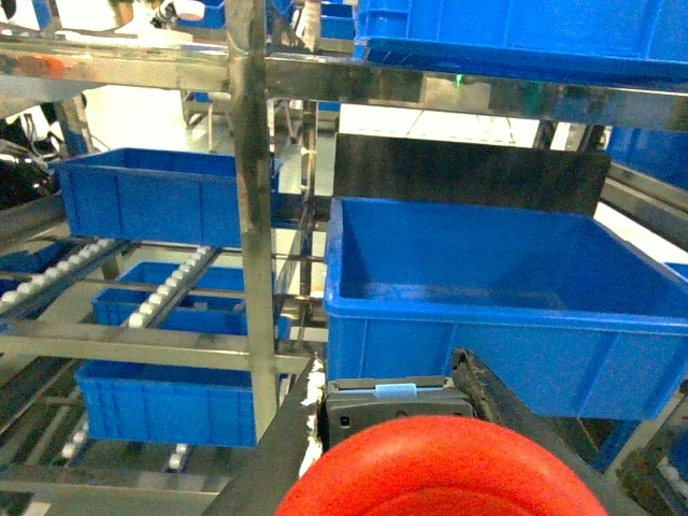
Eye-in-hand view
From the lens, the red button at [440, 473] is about 6.1 cm away.
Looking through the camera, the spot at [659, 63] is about 39.9 cm away.
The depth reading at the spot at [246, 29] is 42.3 cm.
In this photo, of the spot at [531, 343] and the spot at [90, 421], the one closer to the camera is the spot at [531, 343].
